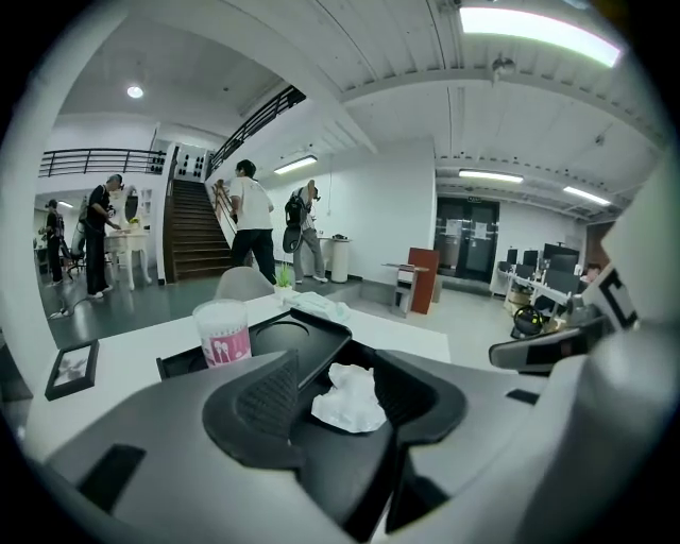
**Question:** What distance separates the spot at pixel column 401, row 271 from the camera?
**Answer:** Roughly 213.7 cm.

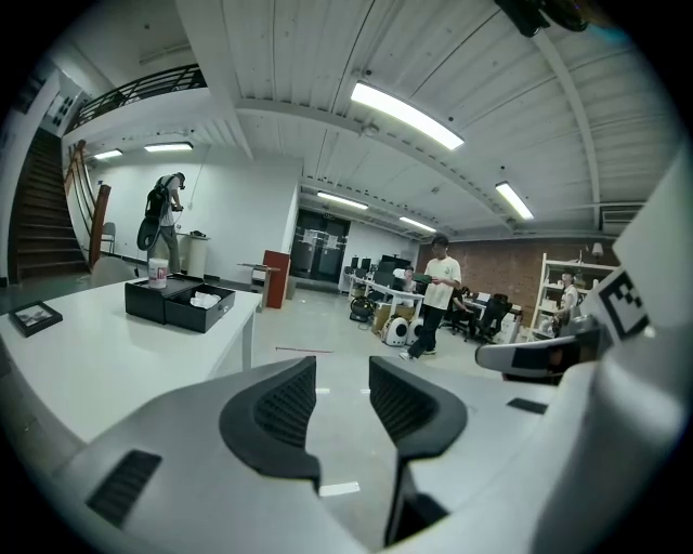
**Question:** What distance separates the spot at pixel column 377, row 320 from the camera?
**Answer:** Roughly 254.3 cm.

